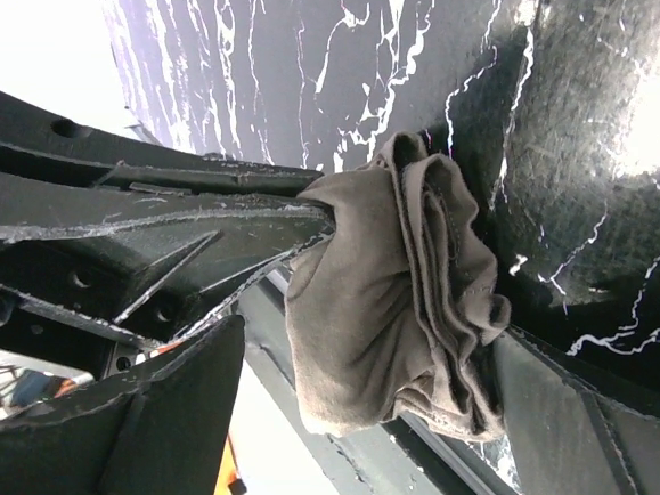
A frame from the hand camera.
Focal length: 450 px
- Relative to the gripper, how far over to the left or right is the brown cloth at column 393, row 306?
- 0.9 cm right
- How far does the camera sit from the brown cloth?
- ~14.1 cm
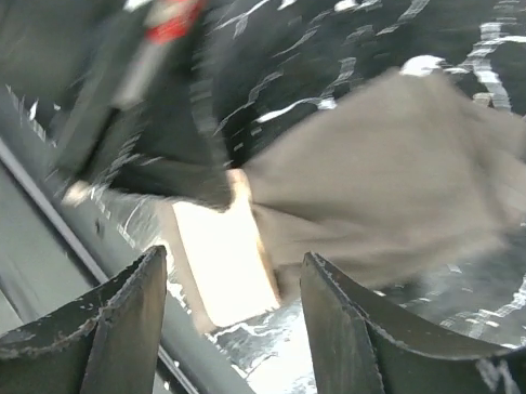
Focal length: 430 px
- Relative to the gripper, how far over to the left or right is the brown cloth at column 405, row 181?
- 9.1 cm right
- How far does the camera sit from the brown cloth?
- ~22.1 cm
